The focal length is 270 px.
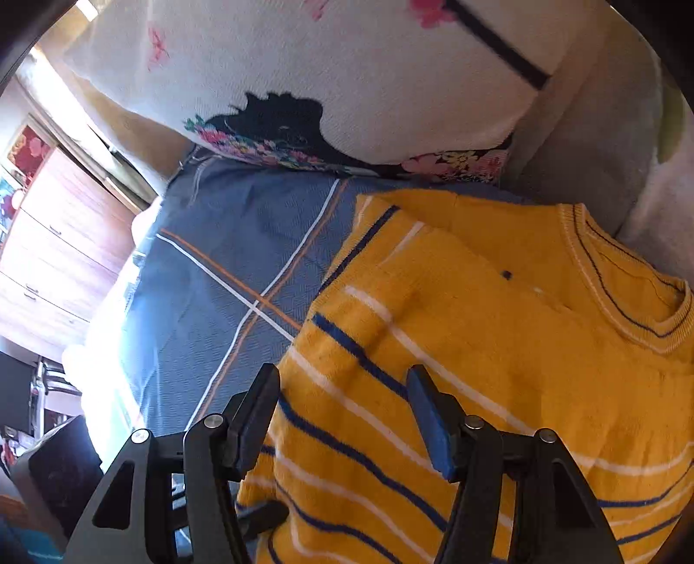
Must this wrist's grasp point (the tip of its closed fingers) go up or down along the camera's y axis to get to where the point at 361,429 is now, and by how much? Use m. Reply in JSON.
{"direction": "down", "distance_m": 0.024}

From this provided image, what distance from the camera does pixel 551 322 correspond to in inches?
4.35

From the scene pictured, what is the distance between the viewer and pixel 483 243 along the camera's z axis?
14.7cm

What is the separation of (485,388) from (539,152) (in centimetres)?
19.2

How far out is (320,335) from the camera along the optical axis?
4.90 inches

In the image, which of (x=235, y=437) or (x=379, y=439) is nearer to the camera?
(x=235, y=437)

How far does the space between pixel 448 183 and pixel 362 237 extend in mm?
85

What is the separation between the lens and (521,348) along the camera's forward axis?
109 millimetres

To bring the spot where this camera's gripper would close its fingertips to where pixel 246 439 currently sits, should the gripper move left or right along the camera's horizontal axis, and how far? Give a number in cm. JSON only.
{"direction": "left", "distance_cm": 3.1}

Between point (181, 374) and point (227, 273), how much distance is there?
0.105 meters

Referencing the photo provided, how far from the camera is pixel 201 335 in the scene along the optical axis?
0.703ft

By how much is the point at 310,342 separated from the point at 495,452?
0.093m

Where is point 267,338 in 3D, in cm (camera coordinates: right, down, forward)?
(-5.5, 2.9, 18.9)

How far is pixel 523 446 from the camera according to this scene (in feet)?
0.197

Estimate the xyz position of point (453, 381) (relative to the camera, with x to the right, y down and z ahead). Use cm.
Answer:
(5.0, 3.8, 10.9)

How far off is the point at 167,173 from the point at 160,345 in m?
0.305

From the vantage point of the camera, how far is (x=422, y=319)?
123 mm

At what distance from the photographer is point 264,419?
8.9 centimetres

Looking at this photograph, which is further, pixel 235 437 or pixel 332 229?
pixel 332 229

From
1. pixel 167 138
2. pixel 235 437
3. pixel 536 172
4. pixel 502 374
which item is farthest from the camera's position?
pixel 167 138

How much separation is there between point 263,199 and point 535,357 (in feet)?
0.816

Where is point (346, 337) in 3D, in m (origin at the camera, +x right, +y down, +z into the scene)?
(0.002, 0.018, 0.120)

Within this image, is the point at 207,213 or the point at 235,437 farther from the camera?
the point at 207,213

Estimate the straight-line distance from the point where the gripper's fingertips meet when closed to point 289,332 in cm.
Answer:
6.9

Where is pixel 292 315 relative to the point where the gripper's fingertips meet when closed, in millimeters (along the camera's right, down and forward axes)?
(-37, -24, 60)

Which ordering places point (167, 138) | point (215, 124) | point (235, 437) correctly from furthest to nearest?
point (167, 138)
point (215, 124)
point (235, 437)

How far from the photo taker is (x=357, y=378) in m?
0.118
